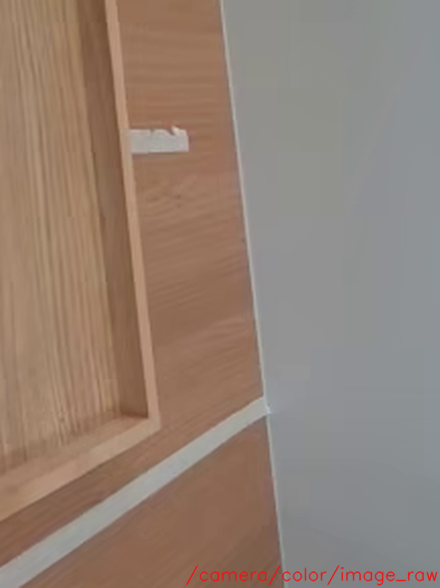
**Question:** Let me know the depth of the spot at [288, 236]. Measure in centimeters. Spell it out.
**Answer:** Forty-seven centimetres.

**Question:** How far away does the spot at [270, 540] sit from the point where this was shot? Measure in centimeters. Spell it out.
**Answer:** Fifty centimetres.

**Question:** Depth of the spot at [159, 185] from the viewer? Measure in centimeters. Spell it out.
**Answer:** Forty centimetres.

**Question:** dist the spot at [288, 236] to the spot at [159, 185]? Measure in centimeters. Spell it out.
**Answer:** Ten centimetres.

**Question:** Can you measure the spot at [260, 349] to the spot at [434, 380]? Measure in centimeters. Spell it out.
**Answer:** Ten centimetres.

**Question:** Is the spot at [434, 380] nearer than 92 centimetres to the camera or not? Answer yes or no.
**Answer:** Yes.

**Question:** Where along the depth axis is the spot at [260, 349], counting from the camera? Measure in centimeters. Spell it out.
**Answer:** Forty-nine centimetres.

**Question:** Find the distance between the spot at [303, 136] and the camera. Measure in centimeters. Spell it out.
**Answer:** Forty-five centimetres.

